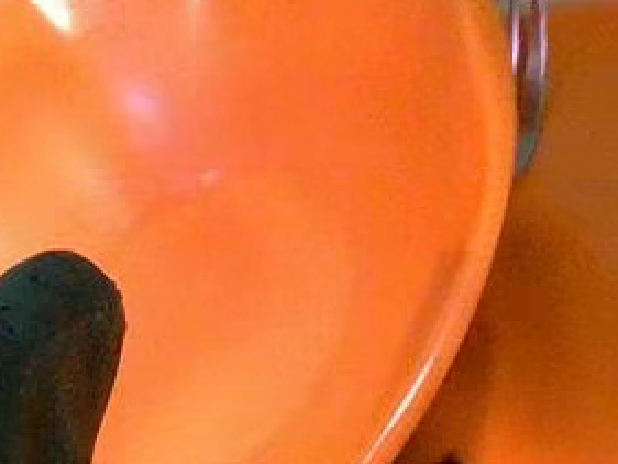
<question>what is distance of point column 229, row 38 to the camera
Report lengths in m. No need to be exact.</question>
<answer>0.22</answer>
<question>what is distance of point column 482, row 49 to the camera
Report lengths in m. No need to be exact.</question>
<answer>0.16</answer>
<question>what is distance of point column 599, row 436 to the camera
Report lengths in m. No need to be exact.</question>
<answer>0.17</answer>
<question>what is distance of point column 495, row 141 to the camera
Report lengths in m. No need to be exact.</question>
<answer>0.15</answer>
<question>what is distance of point column 115, row 289 to the camera
Report lengths in m. No need to be exact.</question>
<answer>0.10</answer>
<question>what is distance of point column 23, row 214 to the camera
Report lengths in m. No need to be exact.</question>
<answer>0.24</answer>
